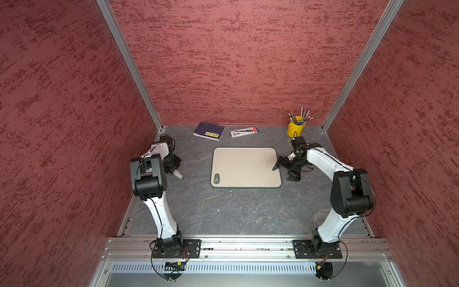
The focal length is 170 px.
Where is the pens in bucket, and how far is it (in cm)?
(305, 116), 110.5 cm
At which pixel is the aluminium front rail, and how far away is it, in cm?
(230, 248), 76.9 cm
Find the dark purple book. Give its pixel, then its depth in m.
(210, 131), 1.189 m
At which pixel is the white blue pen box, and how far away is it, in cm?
(248, 130), 118.7 cm
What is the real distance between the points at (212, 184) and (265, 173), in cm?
31.1
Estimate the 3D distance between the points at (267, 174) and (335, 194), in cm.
49.3
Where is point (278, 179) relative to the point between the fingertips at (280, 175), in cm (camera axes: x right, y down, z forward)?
0.7, 3.4, 5.2
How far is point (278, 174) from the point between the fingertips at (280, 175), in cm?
7.1
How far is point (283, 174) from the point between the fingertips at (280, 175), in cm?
8.4
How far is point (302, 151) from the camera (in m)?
0.70
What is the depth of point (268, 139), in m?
1.17
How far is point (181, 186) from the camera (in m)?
0.95
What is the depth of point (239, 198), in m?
0.91
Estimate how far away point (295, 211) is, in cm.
86.7
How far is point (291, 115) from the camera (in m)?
1.11
